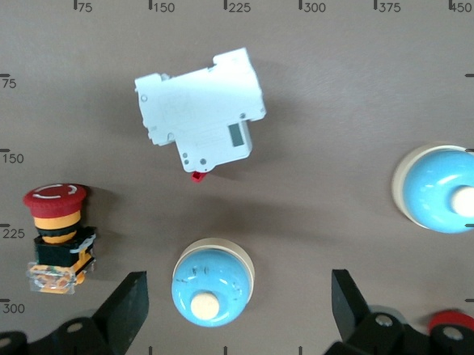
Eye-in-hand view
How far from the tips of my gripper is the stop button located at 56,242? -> 151 millimeters
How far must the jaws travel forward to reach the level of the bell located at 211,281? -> 52 millimeters
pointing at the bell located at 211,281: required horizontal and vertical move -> left 22 millimeters; down 30 millimeters
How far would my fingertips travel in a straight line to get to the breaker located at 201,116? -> 98 millimeters
